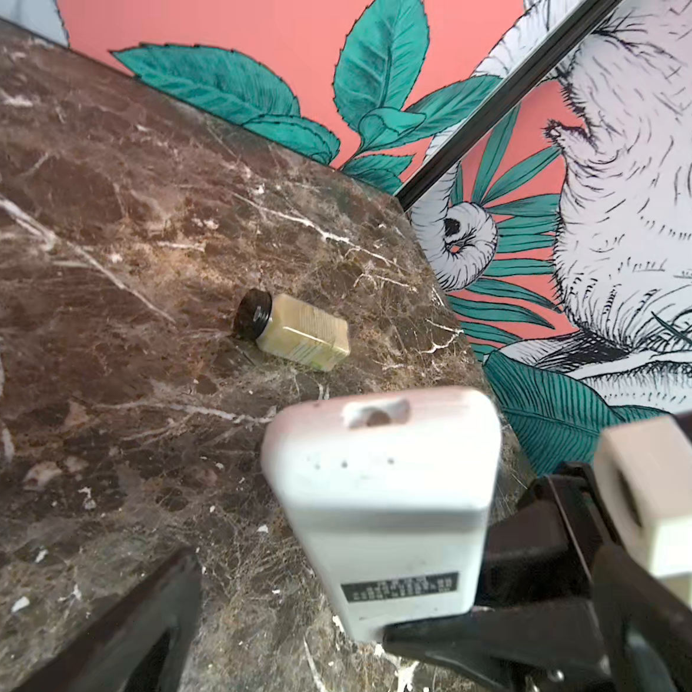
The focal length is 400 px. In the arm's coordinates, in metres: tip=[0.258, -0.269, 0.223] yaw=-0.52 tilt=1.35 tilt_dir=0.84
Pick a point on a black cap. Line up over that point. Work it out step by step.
Black cap: pixel (254, 312)
Spot straight below the gripper: (96, 682)
Offset right in the picture ≈ 0.000 m
Offset up in the picture ≈ 0.228 m
Picture right, in the arm's axes = (cos(yaw), sin(yaw)) = (cos(-0.52), sin(-0.52)) = (0.868, -0.497)
Picture up, in the arm's axes = (-sin(yaw), cos(yaw)) = (0.497, 0.868)
Move = offset right × picture right + offset up × picture up = 0.000 × (0.868, -0.497) + 0.228 × (0.497, 0.868) = (0.113, 0.198) m
Goal = tip + move = (0.258, -0.269) + (0.113, 0.198) = (0.371, -0.071) m
Distance to move = √(0.113² + 0.198²) = 0.228 m
Lined up before moving (within 0.02 m)? 0.228 ≥ 0.02, so no
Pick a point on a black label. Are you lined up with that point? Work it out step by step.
Black label: pixel (431, 584)
Spot straight below the gripper: (96, 682)
Offset right in the picture ≈ 0.033 m
Offset up in the picture ≈ 0.007 m
Picture right, in the arm's axes = (cos(yaw), sin(yaw)) = (cos(-0.52), sin(-0.52)) = (0.868, -0.497)
Picture up, in the arm's axes = (-sin(yaw), cos(yaw)) = (0.497, 0.868)
Move = offset right × picture right + offset up × picture up = 0.033 × (0.868, -0.497) + 0.007 × (0.497, 0.868) = (0.032, -0.010) m
Goal = tip + move = (0.258, -0.269) + (0.032, -0.010) = (0.290, -0.279) m
Distance to move = √(0.032² + (-0.010)²) = 0.034 m
Lined up (within 0.02 m)? 0.034 ≥ 0.02, so no
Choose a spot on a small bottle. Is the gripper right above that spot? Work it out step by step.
Small bottle: pixel (294, 331)
Spot straight below the gripper: (96, 682)
Offset right in the picture ≈ 0.037 m
Offset up in the picture ≈ 0.231 m
Picture right, in the arm's axes = (cos(yaw), sin(yaw)) = (cos(-0.52), sin(-0.52)) = (0.868, -0.497)
Picture up, in the arm's axes = (-sin(yaw), cos(yaw)) = (0.497, 0.868)
Move = offset right × picture right + offset up × picture up = 0.037 × (0.868, -0.497) + 0.231 × (0.497, 0.868) = (0.147, 0.182) m
Goal = tip + move = (0.258, -0.269) + (0.147, 0.182) = (0.405, -0.087) m
Distance to move = √(0.147² + 0.182²) = 0.234 m
Lined up (within 0.02 m)? 0.234 ≥ 0.02, so no
